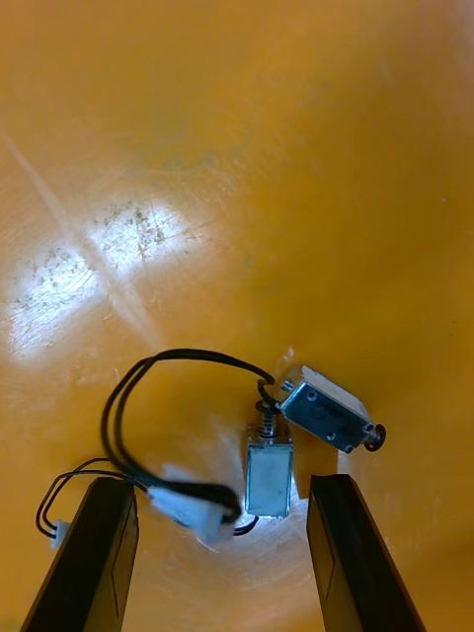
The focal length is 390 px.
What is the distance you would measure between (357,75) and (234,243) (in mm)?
44

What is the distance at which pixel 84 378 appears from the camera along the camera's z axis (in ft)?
0.328

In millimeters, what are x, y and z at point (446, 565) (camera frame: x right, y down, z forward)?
(64, 76, 113)

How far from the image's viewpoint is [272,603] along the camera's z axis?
0.119 m

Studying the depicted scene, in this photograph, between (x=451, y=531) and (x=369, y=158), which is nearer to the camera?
(x=369, y=158)

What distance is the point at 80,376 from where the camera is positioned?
10.0 centimetres

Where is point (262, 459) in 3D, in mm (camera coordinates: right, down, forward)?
(8, 37, 93)

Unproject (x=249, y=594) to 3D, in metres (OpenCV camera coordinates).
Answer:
(0.007, 0.089, 0.118)

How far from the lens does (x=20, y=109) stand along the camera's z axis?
0.277ft

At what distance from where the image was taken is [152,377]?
9.9 cm

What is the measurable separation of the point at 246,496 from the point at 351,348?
4.5 centimetres

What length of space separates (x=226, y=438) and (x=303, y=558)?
0.153ft

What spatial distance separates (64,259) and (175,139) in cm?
3.8

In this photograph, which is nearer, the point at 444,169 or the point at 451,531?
the point at 444,169

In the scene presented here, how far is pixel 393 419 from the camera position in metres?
0.101

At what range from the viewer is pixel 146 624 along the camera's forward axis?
123 millimetres

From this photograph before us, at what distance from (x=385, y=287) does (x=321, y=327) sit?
1.8cm

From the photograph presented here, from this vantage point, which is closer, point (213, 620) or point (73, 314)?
point (73, 314)

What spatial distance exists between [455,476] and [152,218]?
0.105 metres

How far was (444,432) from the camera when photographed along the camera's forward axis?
0.101 metres

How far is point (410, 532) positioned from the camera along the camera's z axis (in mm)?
110
